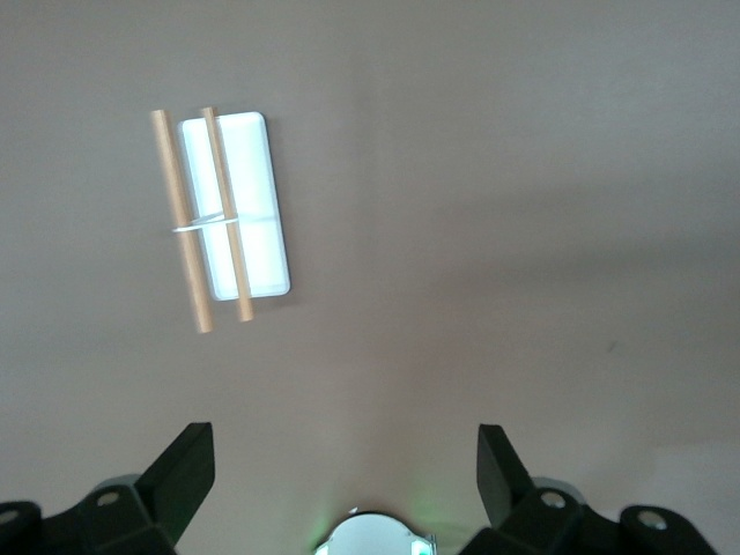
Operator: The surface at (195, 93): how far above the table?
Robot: Its height is 0.0 cm.
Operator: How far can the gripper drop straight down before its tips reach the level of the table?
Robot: The drop is 45.9 cm.
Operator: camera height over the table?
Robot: The camera is at 60.2 cm.
